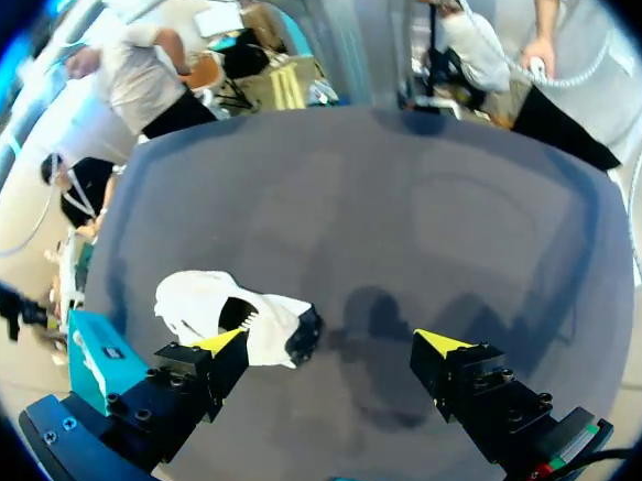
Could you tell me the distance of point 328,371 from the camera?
277 mm

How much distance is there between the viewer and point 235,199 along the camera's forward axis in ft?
1.360

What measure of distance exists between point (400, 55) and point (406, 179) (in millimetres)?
534

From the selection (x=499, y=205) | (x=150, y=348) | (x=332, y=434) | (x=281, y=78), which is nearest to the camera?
(x=332, y=434)

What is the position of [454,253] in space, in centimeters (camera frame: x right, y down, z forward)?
(18.1, 1.7, 28.0)

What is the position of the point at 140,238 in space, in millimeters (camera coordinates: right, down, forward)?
(-485, -9, 487)

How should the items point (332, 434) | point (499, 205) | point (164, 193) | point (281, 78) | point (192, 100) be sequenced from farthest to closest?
1. point (281, 78)
2. point (192, 100)
3. point (164, 193)
4. point (499, 205)
5. point (332, 434)

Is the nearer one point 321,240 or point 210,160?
point 321,240

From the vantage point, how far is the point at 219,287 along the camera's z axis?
0.899ft

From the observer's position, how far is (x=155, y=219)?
484 millimetres

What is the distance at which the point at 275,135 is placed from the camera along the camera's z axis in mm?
441

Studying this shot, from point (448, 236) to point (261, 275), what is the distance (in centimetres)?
28.2

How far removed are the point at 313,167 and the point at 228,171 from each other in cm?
19.2

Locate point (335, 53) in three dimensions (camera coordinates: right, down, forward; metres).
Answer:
(0.035, -0.557, 0.526)

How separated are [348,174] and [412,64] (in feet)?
1.984

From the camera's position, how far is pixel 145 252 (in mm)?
460

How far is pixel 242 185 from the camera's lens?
0.420m

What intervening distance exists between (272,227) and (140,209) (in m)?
0.487

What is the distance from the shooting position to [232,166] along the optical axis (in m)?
0.448

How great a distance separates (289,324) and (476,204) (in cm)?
30.8

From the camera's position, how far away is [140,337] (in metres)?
0.390

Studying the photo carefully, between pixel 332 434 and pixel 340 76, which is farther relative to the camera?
pixel 340 76
